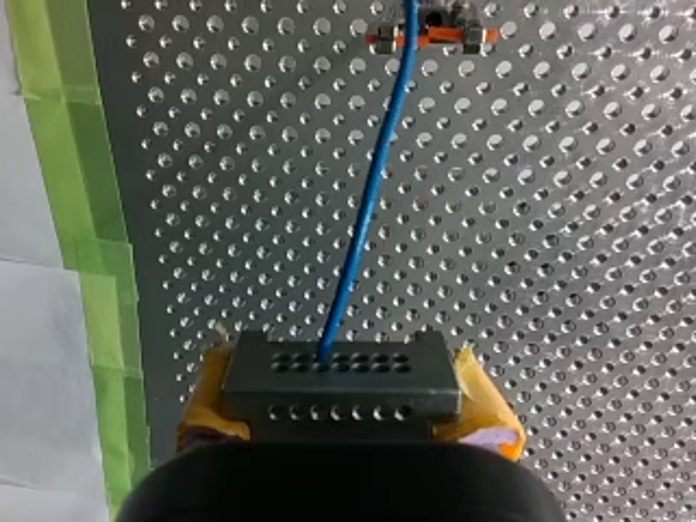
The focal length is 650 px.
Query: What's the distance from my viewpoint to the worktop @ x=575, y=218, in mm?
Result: Roughly 395 millimeters
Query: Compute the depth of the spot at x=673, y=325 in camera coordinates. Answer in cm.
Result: Roughly 42.0 centimeters
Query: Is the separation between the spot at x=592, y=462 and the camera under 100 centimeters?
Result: Yes
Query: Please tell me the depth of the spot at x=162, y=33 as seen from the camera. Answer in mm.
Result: Roughly 373 millimeters
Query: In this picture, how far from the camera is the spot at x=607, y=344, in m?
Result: Roughly 0.432 meters
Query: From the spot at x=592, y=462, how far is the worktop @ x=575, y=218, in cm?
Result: Roughly 19.5 centimeters
